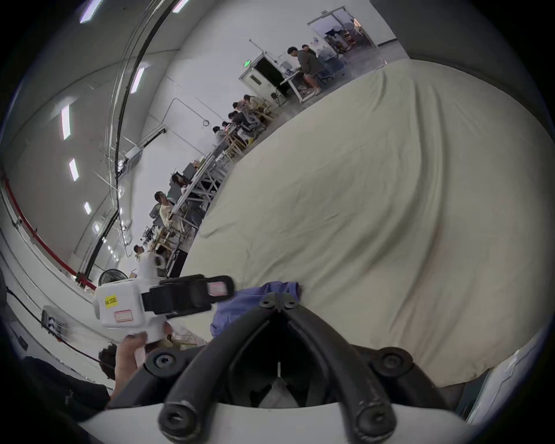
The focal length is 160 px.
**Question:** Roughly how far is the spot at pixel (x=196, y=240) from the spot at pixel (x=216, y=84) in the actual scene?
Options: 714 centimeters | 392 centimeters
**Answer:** 714 centimeters

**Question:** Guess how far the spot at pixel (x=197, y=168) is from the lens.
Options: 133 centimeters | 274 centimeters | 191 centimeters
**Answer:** 274 centimeters

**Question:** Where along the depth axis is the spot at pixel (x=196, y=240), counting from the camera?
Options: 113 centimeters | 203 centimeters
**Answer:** 113 centimeters

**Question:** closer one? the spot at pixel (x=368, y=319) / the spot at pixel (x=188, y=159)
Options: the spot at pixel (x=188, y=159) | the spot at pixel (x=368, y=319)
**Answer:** the spot at pixel (x=368, y=319)

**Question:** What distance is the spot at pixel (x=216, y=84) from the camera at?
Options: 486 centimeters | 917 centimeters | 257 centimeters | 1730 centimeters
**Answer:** 486 centimeters

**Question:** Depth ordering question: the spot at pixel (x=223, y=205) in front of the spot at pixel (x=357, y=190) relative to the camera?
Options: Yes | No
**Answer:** No

